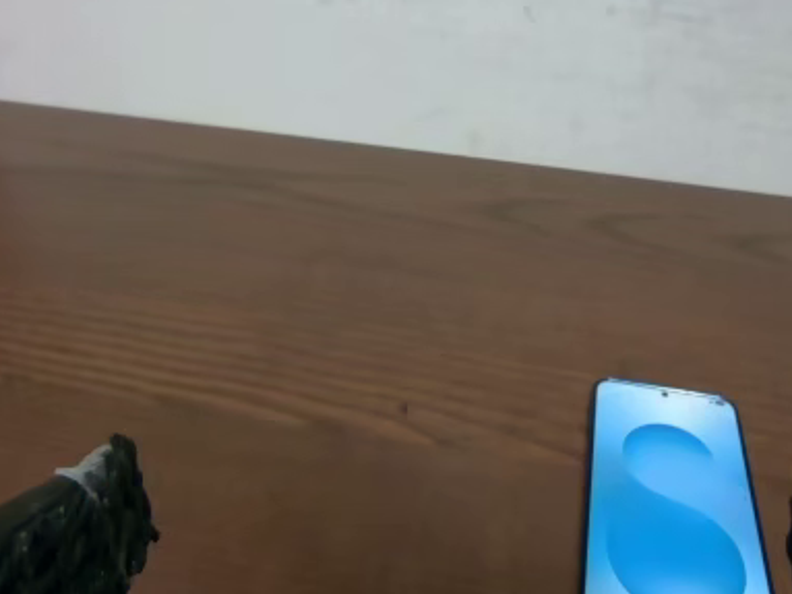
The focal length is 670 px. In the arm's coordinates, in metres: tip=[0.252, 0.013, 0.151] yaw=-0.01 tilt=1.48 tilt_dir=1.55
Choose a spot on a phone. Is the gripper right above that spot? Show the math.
Phone: pixel (677, 582)
Spot straight below the gripper: below the picture
Offset right in the picture ≈ 0.091 m
Offset up in the picture ≈ 0.094 m
Picture right, in the arm's axes = (cos(yaw), sin(yaw)) = (cos(-0.01), sin(-0.01)) = (1.000, -0.010)
Picture up, in the arm's axes = (-sin(yaw), cos(yaw)) = (0.010, 1.000)
Move = offset right × picture right + offset up × picture up = 0.091 × (1.000, -0.010) + 0.094 × (0.010, 1.000) = (0.092, 0.093) m
Goal = tip + move = (0.252, 0.013) + (0.092, 0.093) = (0.344, 0.106) m
Length of the move = √(0.092² + 0.093²) = 0.131 m
Lined up (within 0.02 m)? 0.131 ≥ 0.02, so no
